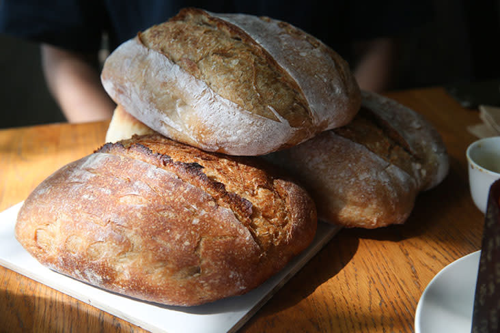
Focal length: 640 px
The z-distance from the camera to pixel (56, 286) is 56 cm.
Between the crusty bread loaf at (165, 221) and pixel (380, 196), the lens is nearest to the crusty bread loaf at (165, 221).
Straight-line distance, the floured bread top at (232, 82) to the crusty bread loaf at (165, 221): 14 cm.
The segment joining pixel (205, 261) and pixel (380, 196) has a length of 19 cm.
